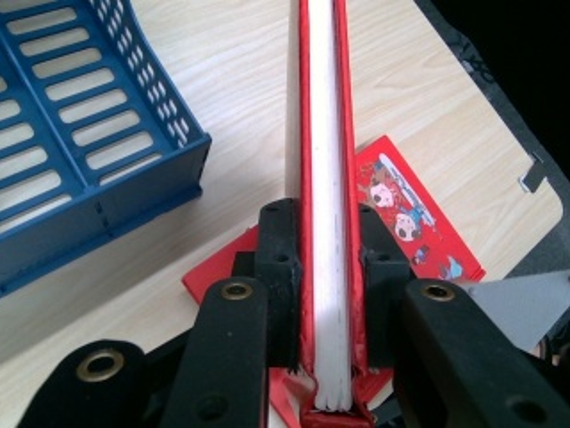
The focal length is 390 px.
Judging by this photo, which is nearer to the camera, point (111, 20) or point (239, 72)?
point (111, 20)

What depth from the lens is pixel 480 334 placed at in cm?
6.3

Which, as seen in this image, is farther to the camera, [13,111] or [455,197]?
[455,197]

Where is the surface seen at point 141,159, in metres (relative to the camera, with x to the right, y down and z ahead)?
(-0.126, -0.048, 0.338)

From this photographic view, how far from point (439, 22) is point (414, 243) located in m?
1.18

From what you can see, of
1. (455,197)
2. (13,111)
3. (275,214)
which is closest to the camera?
(275,214)

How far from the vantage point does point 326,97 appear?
3.95 inches

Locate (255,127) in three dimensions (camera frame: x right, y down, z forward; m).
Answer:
(-0.029, -0.086, 0.383)

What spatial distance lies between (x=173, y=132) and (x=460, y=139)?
32.9cm

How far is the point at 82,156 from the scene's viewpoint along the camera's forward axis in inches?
12.63

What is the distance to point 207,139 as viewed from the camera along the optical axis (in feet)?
0.86

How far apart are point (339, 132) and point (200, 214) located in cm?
26.1

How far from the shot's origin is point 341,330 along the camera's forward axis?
8.2cm

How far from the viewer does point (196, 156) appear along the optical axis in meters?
0.28

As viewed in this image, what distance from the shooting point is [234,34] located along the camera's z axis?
0.41m

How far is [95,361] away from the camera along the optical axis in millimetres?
61

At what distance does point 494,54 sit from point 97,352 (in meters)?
1.36

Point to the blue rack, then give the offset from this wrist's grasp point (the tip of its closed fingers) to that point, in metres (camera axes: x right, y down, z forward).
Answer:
(31,134), offset (-0.220, -0.072, 0.203)
